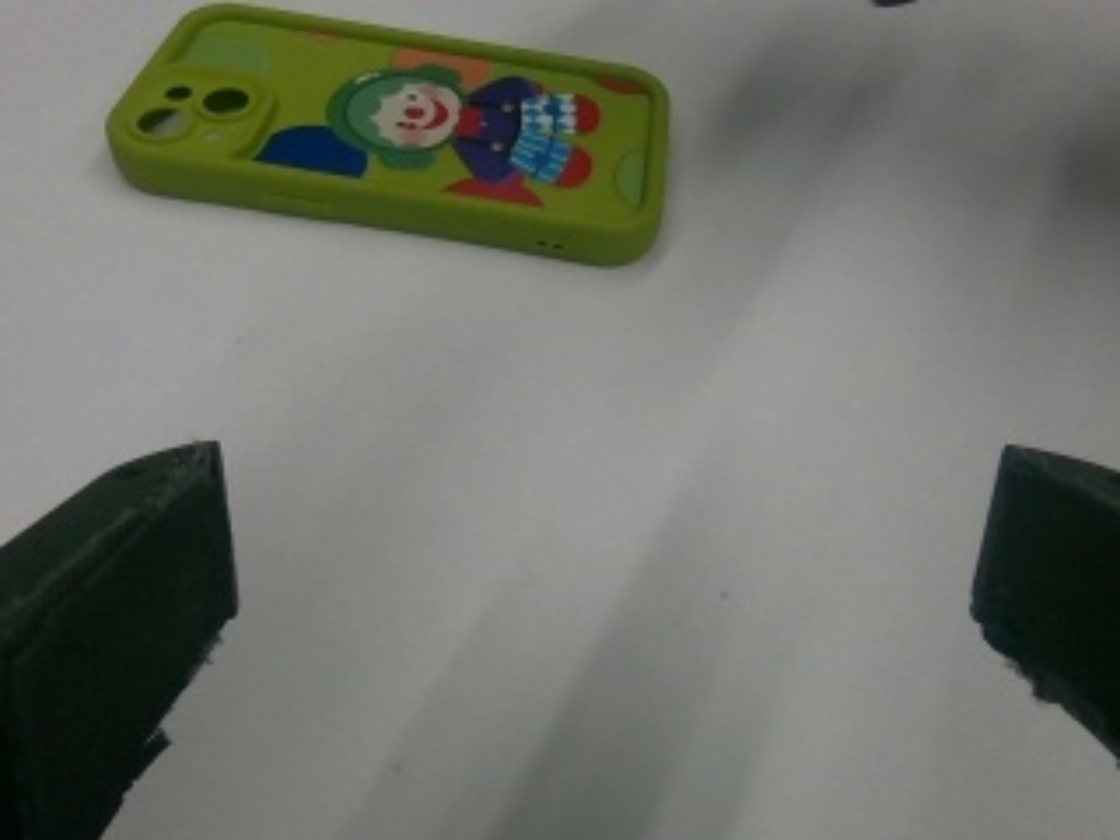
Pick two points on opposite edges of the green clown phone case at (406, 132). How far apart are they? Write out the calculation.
Real size ≈ 14.9 cm
Opposite edges: (129, 88), (664, 173)
Apparent size = √((664 − 129)² + (173 − 88)²) = 542 px
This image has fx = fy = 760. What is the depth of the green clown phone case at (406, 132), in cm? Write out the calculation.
Depth = focal length × real size / apparent size = 760 × 14.9 / 542 = 20.9 cm
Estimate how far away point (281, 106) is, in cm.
21.1
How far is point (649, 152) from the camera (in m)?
0.212
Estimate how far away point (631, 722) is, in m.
0.140
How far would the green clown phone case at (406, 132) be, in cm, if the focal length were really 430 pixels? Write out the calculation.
Depth = focal length × real size / apparent size = 430 × 14.9 / 542 = 11.8 cm
